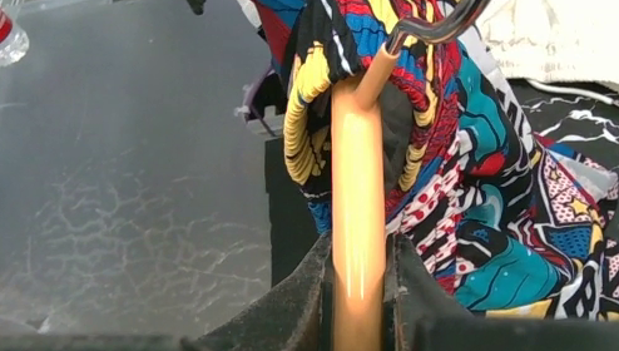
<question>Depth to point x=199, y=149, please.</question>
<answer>The distance between the camera and point x=199, y=149 comes out to 62.0 cm.</answer>
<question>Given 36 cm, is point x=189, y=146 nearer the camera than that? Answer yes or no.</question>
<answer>no</answer>
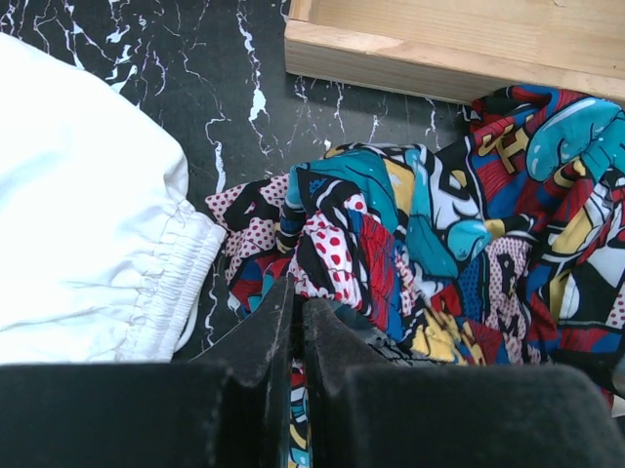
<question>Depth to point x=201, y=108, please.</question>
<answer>The distance between the camera and point x=201, y=108 comes out to 35.3 cm.</answer>
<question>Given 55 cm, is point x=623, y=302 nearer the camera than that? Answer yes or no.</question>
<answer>yes</answer>
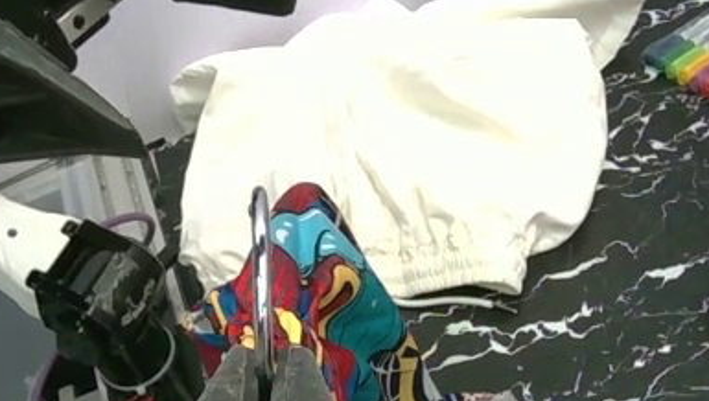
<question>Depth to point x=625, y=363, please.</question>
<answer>The distance between the camera and point x=625, y=363 comes out to 56.7 cm.</answer>
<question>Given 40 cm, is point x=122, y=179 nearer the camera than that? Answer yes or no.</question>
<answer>no</answer>
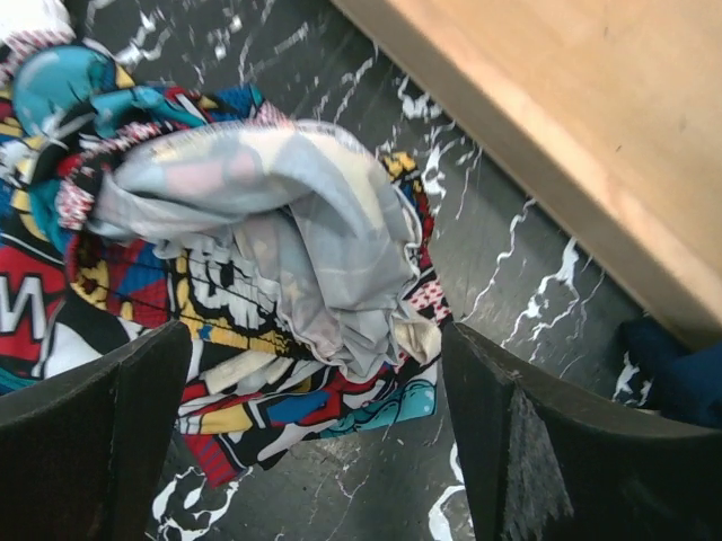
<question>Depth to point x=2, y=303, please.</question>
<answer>The distance between the camera and point x=2, y=303 comes out to 24.8 cm.</answer>
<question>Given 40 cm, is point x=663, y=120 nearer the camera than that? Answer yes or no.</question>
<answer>yes</answer>
